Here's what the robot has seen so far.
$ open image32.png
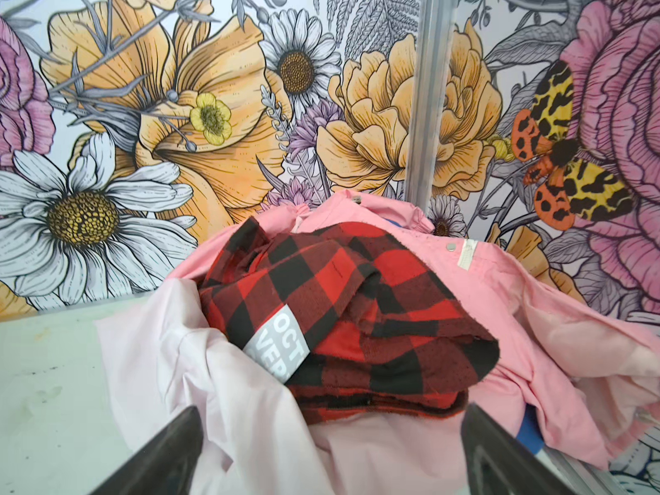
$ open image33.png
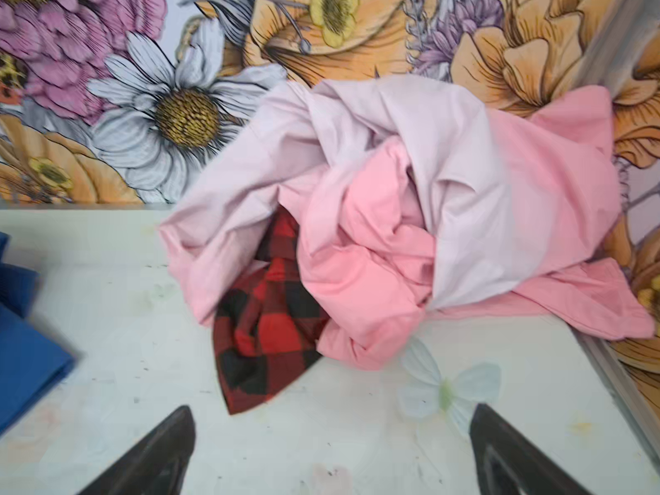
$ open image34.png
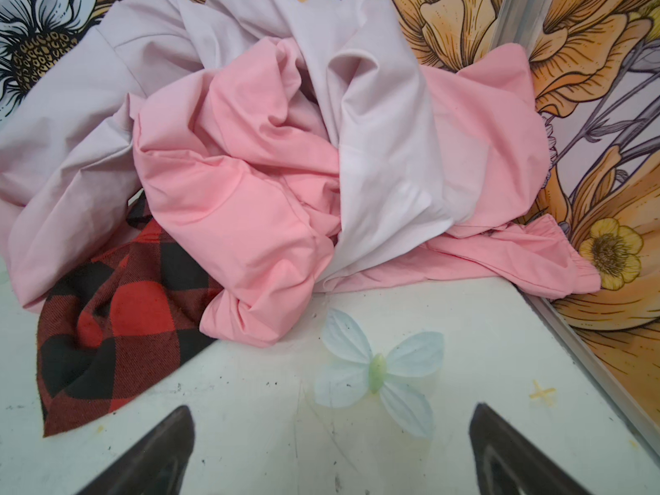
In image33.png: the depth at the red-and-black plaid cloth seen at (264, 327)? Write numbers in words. Twenty-eight centimetres.
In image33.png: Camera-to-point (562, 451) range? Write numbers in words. Twenty-four centimetres.
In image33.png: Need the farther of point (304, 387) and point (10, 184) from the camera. Point (10, 184).
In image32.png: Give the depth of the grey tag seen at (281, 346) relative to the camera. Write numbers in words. Twenty-three centimetres.
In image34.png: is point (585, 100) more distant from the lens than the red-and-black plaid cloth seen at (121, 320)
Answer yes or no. Yes.
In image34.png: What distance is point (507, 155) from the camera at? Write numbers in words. Thirty centimetres.
